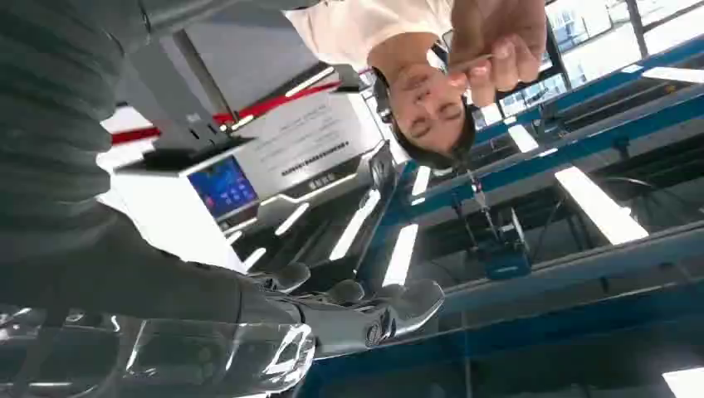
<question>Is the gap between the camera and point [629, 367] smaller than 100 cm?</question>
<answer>No</answer>
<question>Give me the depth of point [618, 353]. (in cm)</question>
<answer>Around 179.4 cm.</answer>
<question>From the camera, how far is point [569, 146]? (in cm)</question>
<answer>361.2 cm.</answer>
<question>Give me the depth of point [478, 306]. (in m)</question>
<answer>About 2.339 m.</answer>
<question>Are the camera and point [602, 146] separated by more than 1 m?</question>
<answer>Yes</answer>
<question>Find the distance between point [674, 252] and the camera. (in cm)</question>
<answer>197.8 cm from the camera.</answer>
